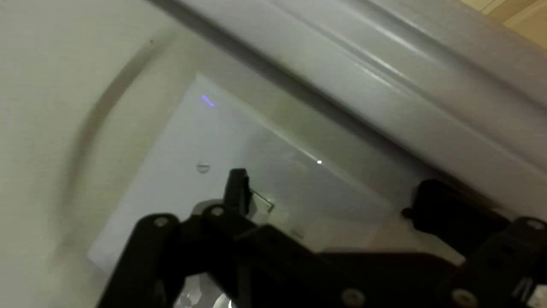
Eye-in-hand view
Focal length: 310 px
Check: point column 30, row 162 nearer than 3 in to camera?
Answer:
no
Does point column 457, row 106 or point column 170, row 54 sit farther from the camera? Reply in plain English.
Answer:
Out of point column 457, row 106 and point column 170, row 54, the one further from the camera is point column 170, row 54.
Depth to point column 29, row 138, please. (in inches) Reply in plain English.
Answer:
Judging by eye, point column 29, row 138 is 7.4 in from the camera.
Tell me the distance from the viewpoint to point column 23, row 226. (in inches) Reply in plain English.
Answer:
Relative to the camera, point column 23, row 226 sits at a depth of 7.5 in.
